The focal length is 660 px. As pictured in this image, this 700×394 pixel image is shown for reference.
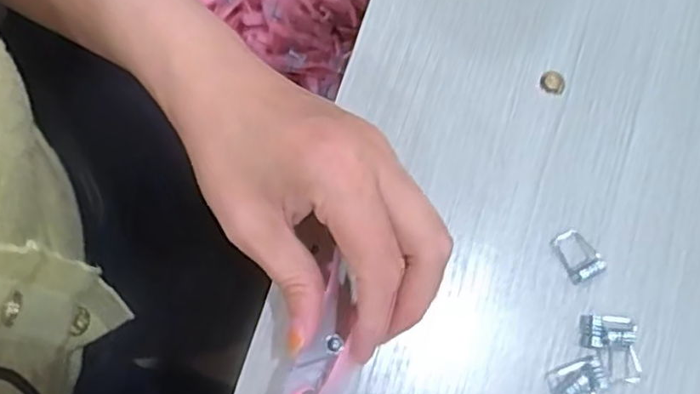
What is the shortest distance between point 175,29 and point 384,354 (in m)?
0.162

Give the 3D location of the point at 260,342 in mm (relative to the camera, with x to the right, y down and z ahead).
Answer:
(-38, 62, 278)

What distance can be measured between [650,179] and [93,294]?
0.979 ft

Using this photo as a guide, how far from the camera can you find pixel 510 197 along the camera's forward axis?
0.305 meters

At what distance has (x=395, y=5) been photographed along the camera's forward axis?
1.054 feet

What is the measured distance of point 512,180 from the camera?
12.09 inches

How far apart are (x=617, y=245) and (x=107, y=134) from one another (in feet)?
1.228

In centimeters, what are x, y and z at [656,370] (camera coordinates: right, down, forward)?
(13.4, 7.6, 29.5)

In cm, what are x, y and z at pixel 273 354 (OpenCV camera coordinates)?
(-3.3, 6.7, 27.7)

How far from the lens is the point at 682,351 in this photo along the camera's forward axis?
0.298m

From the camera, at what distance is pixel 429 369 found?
285 mm

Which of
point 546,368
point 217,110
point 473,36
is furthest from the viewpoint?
point 473,36

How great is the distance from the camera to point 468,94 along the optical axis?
1.033 ft

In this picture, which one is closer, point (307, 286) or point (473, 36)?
point (307, 286)

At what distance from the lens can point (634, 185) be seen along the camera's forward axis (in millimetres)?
314

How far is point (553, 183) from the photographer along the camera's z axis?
310mm

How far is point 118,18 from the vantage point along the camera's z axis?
0.271 m

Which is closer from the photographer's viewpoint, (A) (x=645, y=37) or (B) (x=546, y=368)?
(B) (x=546, y=368)

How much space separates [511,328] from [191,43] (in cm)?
18.4

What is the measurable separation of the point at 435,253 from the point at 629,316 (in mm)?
112

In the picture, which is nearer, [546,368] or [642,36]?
[546,368]

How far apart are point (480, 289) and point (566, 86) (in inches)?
4.25

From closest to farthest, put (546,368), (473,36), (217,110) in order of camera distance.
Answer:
(217,110)
(546,368)
(473,36)
